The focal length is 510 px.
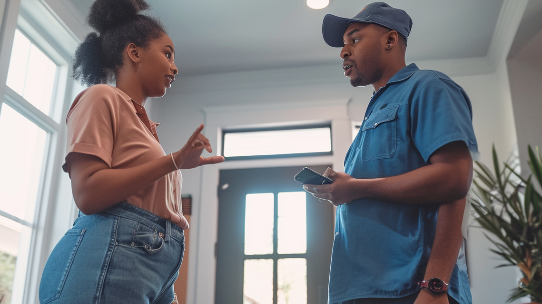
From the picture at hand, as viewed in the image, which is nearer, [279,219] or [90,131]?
[90,131]

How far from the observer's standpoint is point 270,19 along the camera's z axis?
3.73 meters

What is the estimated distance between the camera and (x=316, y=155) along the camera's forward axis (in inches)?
162

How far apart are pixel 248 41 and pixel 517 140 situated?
2.11m

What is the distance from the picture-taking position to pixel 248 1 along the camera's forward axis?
3.54m

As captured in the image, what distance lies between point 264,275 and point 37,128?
188 cm

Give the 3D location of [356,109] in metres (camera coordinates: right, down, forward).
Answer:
(0.70, -0.35, 4.18)

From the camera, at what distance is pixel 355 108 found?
419cm

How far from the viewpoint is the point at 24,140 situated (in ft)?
9.55

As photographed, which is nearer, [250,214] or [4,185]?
[4,185]

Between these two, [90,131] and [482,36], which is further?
[482,36]

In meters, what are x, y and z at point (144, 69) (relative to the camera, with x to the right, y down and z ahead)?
(-0.33, -0.21, 1.34)

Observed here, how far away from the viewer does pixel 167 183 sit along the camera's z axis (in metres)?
1.16

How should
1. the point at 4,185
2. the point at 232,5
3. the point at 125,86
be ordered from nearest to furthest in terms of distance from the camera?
the point at 125,86 → the point at 4,185 → the point at 232,5

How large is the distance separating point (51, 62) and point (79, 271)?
2676mm

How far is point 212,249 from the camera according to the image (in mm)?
3938

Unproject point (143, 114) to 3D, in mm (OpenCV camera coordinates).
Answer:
(-304, -89, 1227)

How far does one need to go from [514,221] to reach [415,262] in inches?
88.9

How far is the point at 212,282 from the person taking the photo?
12.7 feet

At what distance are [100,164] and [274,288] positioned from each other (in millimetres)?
2961

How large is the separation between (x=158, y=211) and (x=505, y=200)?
2572 mm

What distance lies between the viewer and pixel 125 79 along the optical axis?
133 centimetres

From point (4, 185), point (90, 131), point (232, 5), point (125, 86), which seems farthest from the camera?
point (232, 5)
